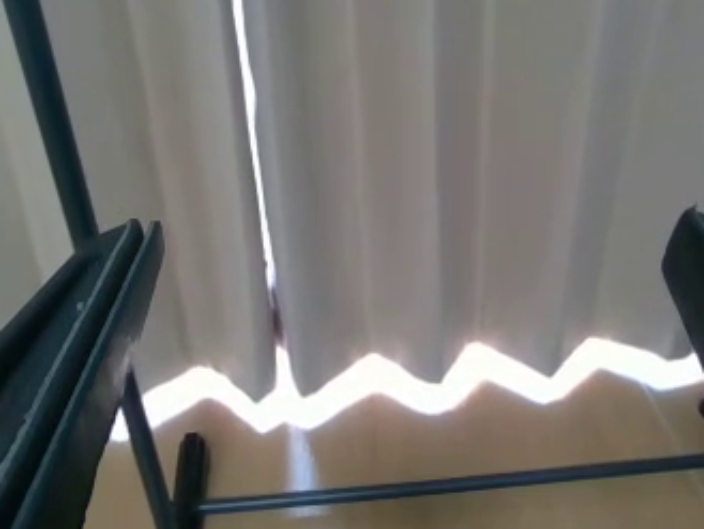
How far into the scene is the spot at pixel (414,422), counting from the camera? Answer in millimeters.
1014 millimeters

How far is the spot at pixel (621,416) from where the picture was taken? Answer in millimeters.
997 millimeters

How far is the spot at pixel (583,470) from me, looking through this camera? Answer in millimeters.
920 millimeters

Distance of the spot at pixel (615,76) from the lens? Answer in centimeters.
78.4 centimeters

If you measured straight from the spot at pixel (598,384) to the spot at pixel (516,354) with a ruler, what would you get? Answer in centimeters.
13.4 centimeters

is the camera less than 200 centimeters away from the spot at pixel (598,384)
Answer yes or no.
yes

